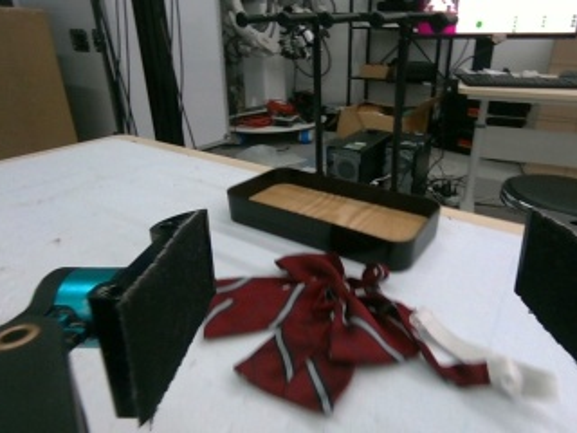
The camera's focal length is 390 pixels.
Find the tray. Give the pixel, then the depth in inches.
(339, 239), 13.0 inches
